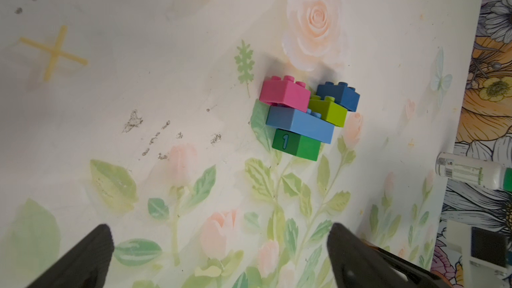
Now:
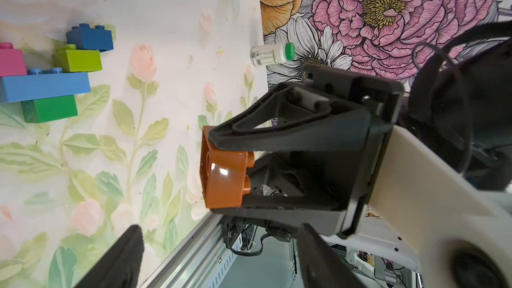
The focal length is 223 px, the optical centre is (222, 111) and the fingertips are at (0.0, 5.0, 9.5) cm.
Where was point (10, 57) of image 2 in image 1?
[304, 95]
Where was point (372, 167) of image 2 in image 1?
out of view
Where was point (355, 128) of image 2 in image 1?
out of view
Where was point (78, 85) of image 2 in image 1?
[325, 134]
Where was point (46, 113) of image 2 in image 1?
[301, 149]
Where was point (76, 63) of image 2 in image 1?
[331, 115]
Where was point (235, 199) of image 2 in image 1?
out of view
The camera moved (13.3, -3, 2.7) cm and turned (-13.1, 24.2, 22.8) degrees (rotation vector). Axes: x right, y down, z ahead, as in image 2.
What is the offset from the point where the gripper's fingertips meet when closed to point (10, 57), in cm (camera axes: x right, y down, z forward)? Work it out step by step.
In image 1: (304, 95)
Lens distortion: small
Corrected for the turn = (304, 95) rotated by (13.1, -24.2, -22.8) degrees = (187, 32)
Shift in x = 187 - 10 = 177 px
Pixels from centre = 187 - 222 = -35 px
Depth = (focal length * move right - pixels from centre * move ahead) / shift = (223 * 13.3 - (-35) * 2.7) / 177 = (2965.9 - (-94.5)) / 177 = 3060.4 / 177 = 17.3 cm
Right of the camera ≈ -16.4 cm
Down from the camera ≈ -3.9 cm
Offset = (right, down, depth) - fingertips = (-16.4, -3.9, 17.3) - (0.0, 5.0, 9.5) = (-16.4, -8.9, 7.8) cm
If I closed now, would that point be between the fingertips? no
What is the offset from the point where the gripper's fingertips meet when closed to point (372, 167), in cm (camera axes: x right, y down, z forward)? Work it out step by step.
In image 1: out of view, so can't triangulate
Estimated depth ≈ 13.1 cm
Right of the camera ≈ 8.9 cm
Down from the camera ≈ 3.1 cm
Offset = (right, down, depth) - fingertips = (8.9, 3.1, 13.1) - (0.0, 5.0, 9.5) = (8.9, -1.9, 3.6) cm
If I closed now, would that point be between the fingertips? no
